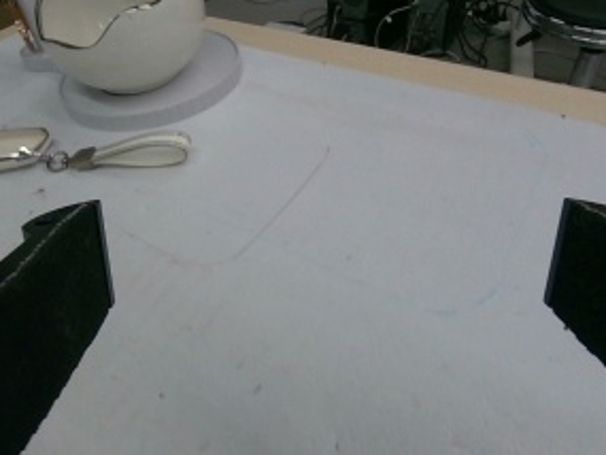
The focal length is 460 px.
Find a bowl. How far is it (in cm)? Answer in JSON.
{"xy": [139, 13], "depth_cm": 32.9}
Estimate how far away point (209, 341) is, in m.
0.230
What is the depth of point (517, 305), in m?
0.227
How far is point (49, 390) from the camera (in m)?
0.070
